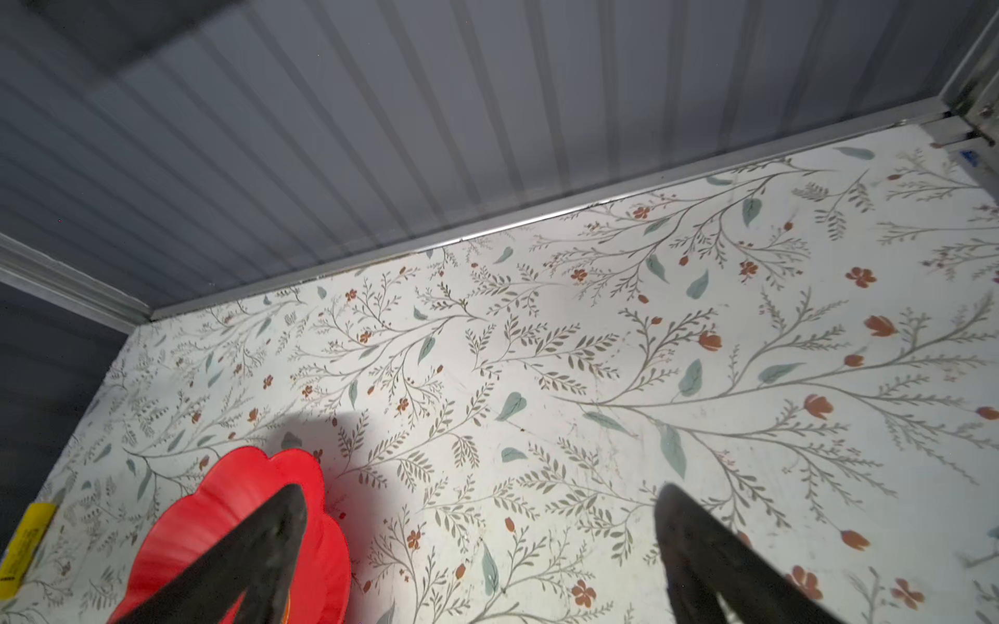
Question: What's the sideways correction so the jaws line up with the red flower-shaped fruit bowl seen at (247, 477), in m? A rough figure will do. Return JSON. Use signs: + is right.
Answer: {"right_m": -0.22}

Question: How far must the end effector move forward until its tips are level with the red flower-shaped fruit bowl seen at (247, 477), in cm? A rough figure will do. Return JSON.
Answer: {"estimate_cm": 17}

